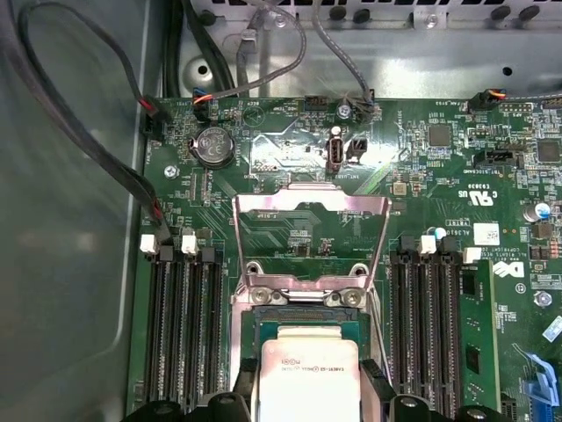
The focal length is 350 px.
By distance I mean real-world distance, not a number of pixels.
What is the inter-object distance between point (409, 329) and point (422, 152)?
94 mm

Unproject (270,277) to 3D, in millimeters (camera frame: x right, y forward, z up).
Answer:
(-6, 178, -32)

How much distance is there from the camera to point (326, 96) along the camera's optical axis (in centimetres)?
19.1

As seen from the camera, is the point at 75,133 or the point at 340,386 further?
the point at 340,386

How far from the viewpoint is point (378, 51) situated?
21.3cm

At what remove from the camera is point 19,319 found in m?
0.110

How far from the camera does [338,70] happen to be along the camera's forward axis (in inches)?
8.30

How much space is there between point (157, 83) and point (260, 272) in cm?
13.2

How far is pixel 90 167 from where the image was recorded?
146 mm

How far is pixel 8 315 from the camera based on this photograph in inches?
4.16

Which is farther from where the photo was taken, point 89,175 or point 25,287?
point 89,175

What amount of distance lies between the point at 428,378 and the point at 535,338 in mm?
59

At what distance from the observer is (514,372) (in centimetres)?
17.2

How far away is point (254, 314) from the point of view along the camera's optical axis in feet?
0.561

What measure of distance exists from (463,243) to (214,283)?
0.132m

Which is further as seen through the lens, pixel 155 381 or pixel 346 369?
pixel 155 381

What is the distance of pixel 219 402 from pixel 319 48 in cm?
19.8

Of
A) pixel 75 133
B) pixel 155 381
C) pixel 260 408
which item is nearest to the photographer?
pixel 75 133

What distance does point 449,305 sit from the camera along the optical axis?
0.566 ft

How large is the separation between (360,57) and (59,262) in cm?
19.4

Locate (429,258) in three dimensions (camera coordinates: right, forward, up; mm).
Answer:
(73, 170, -21)

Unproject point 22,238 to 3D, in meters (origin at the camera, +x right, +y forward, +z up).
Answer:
(-0.083, 0.110, -0.007)

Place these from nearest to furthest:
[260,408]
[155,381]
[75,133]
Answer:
[75,133] → [260,408] → [155,381]
